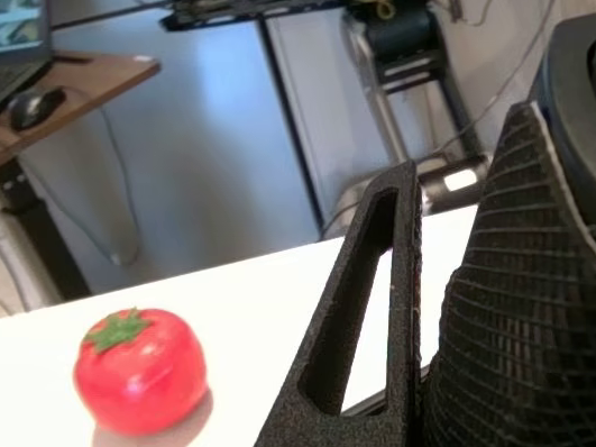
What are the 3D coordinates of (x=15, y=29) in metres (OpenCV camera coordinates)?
(-0.462, -0.323, 1.321)

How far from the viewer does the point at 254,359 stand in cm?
49.9

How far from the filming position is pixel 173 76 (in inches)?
64.88

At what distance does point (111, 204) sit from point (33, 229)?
313mm

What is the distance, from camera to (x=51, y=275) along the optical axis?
147.9cm

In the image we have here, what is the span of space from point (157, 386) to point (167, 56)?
1277 millimetres

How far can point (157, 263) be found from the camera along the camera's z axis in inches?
74.29

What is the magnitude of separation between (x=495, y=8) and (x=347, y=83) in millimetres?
381

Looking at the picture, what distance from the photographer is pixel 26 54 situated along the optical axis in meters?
1.313

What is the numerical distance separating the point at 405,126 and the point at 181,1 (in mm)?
492

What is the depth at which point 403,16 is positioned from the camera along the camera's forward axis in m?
1.314

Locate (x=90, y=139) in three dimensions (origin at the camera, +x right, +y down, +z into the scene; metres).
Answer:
(-0.426, -0.176, 1.643)

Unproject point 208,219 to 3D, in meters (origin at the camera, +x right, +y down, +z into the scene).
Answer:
(-0.208, -0.010, 1.844)

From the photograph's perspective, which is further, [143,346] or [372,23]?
[372,23]

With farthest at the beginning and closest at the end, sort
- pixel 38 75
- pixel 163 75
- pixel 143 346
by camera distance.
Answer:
pixel 163 75 > pixel 38 75 > pixel 143 346

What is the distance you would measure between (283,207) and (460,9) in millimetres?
657

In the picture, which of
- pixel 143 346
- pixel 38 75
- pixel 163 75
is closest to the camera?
pixel 143 346

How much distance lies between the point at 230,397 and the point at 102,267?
1.360 meters

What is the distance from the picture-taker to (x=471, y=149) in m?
1.416

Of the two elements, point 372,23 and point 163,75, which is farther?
point 163,75

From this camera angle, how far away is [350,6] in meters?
1.336

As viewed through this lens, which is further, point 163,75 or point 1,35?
point 163,75

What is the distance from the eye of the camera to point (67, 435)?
0.489 m
